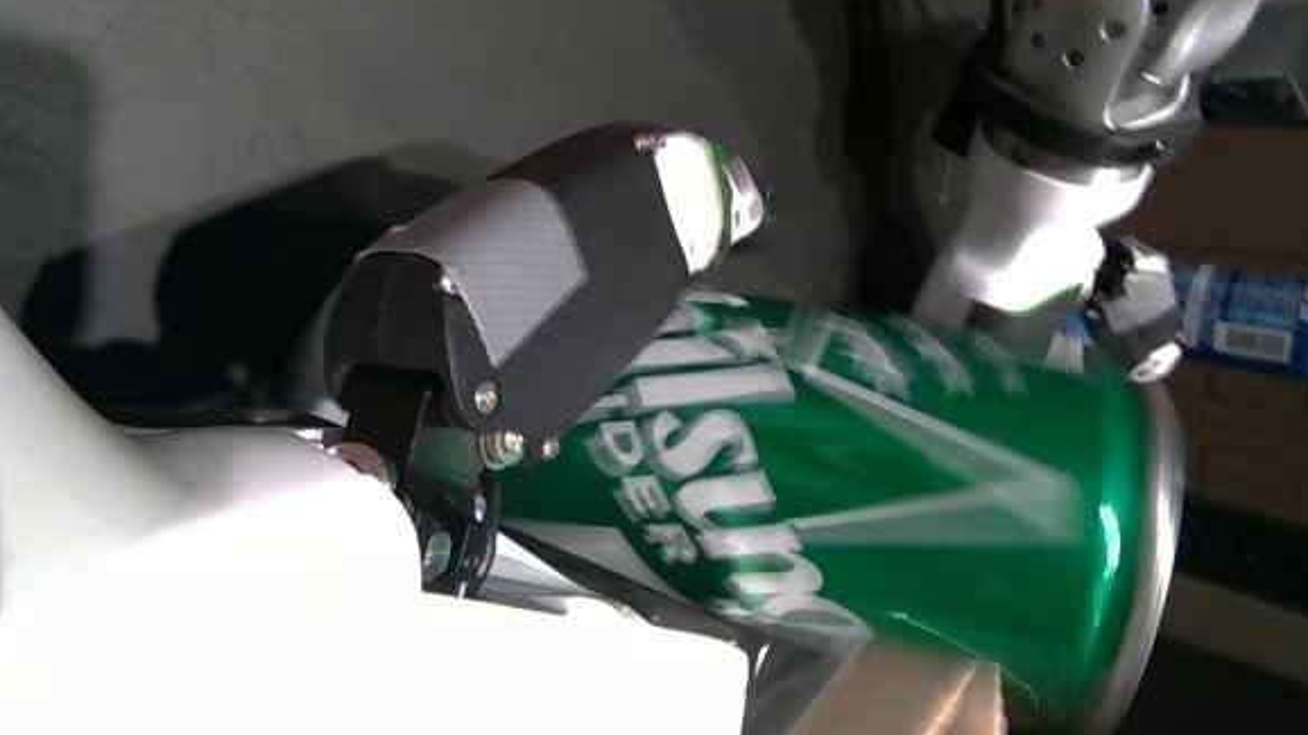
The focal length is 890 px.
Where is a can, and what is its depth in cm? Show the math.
Pixel: (1257, 322)
Endpoints: (1251, 369), (1263, 273)
Apparent size = √((1263 − 1251)² + (369 − 273)²) = 97 px
True size ≈ 5.1 cm
Depth = focal length × true size ÷ apparent size = 890 × 5.1 ÷ 97 = 46.8 cm
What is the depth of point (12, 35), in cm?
12.8
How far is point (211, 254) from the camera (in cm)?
15.5
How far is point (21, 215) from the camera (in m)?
0.13
